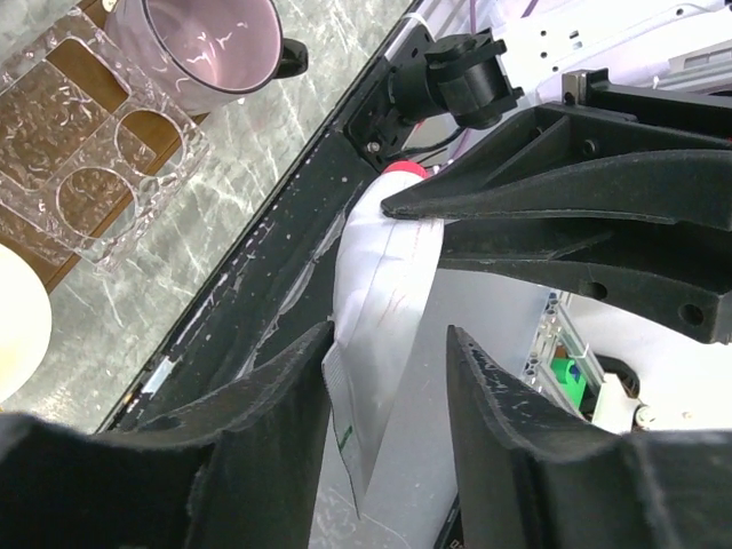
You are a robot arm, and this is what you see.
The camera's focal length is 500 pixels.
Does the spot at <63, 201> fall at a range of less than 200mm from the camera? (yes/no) No
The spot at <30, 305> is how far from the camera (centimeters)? That's 23.9cm.
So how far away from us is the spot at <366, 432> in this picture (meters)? I'd say 0.127m.
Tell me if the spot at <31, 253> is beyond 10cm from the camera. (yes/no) Yes
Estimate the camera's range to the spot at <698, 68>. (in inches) About 25.7in from the camera.
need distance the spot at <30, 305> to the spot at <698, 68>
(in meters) I get 0.807m.
